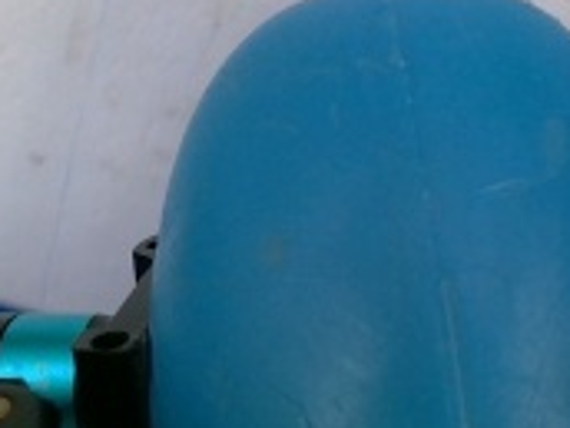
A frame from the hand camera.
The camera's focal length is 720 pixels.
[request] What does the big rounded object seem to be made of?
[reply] It seems to be made of plastic.
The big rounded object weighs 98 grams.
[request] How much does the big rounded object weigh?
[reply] 98 grams
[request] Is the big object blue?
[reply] Yes, the big object is blue.
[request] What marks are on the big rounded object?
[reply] Faint scratches and a thin seam-like line
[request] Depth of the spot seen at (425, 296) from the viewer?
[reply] 6.6 centimetres
